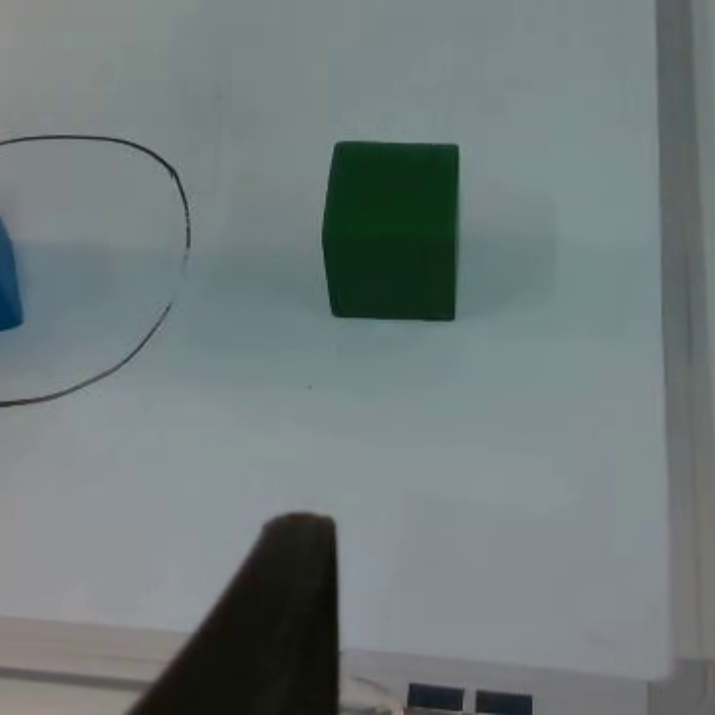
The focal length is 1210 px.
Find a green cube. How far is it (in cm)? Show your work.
Location: (388, 233)
Edge pixels: (390, 143), (390, 318)
Size in pixels = 318 − 143 = 175 px
Physical size ≈ 6.7 cm
Depth = focal length × physical size ÷ size in pixels = 1210 × 6.7 ÷ 175 = 46.3 cm
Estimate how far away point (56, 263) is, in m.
0.501
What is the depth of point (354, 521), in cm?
41.5
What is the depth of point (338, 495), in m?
0.422
